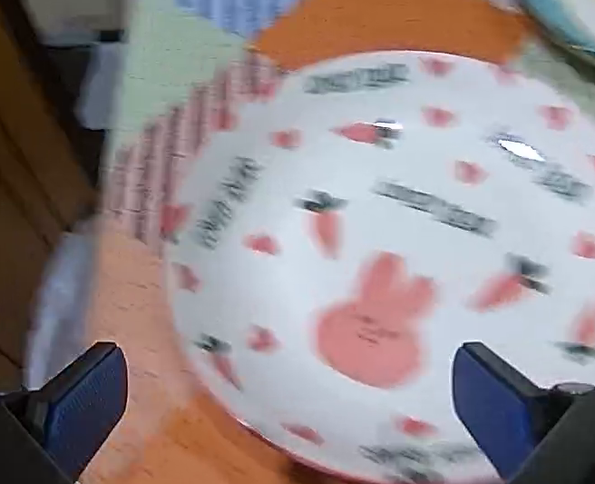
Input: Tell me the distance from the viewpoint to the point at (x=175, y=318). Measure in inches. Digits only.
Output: 9.3
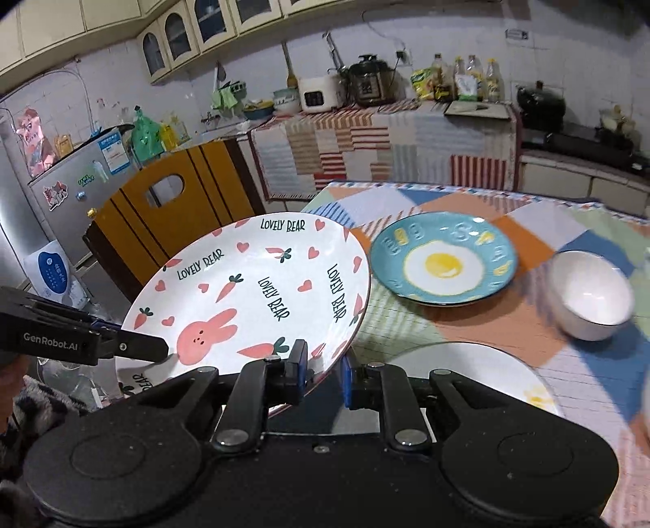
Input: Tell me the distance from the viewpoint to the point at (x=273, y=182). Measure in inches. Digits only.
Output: 66.4
